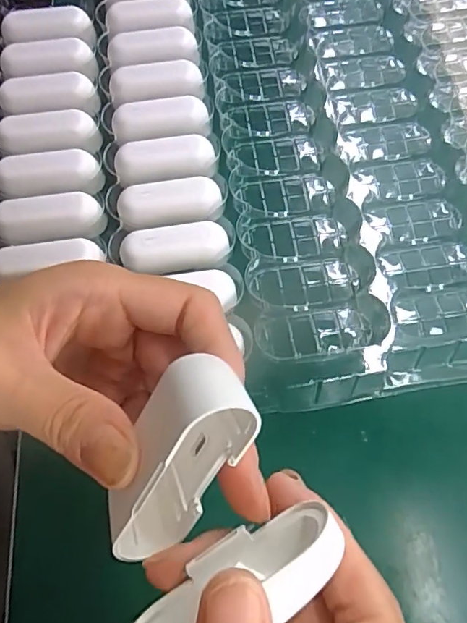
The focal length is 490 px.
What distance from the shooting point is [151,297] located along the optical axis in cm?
17.2

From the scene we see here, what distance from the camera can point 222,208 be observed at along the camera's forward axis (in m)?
0.29

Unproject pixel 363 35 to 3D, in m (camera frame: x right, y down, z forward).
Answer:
(0.100, -0.216, 0.353)

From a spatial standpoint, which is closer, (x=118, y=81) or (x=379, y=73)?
(x=118, y=81)

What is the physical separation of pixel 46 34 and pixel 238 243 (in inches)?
8.22

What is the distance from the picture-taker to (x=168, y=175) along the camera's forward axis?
29.5 centimetres

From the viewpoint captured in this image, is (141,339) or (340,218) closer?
(141,339)

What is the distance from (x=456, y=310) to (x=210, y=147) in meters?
0.18

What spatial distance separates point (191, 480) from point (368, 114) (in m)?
0.28

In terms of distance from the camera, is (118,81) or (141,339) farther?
(118,81)

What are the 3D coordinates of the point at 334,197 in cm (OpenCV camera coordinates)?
(6.6, -7.9, 31.6)

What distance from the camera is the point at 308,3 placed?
36.0 centimetres

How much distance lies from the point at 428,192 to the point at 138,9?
24.1cm

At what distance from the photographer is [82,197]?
29.1 centimetres

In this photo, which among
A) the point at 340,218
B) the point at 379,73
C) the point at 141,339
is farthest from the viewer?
the point at 379,73

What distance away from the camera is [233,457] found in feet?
0.48

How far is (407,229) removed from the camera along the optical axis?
1.023 ft

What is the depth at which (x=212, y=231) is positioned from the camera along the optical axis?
28.7 centimetres

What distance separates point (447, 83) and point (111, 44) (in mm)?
244

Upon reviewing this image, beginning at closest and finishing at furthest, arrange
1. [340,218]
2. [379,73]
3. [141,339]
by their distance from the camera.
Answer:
[141,339]
[340,218]
[379,73]

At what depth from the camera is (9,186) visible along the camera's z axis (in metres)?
0.29

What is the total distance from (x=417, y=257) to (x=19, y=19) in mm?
320

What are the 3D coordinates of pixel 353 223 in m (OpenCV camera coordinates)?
(0.077, -0.061, 0.312)
